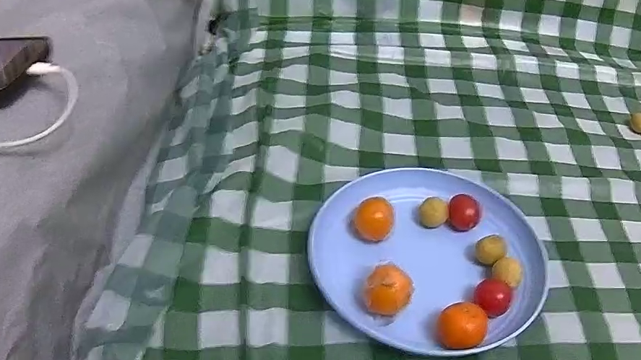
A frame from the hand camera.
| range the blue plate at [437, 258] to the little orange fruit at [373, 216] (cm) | 6.5 |
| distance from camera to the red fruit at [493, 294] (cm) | 40.7 |
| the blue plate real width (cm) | 19.7 |
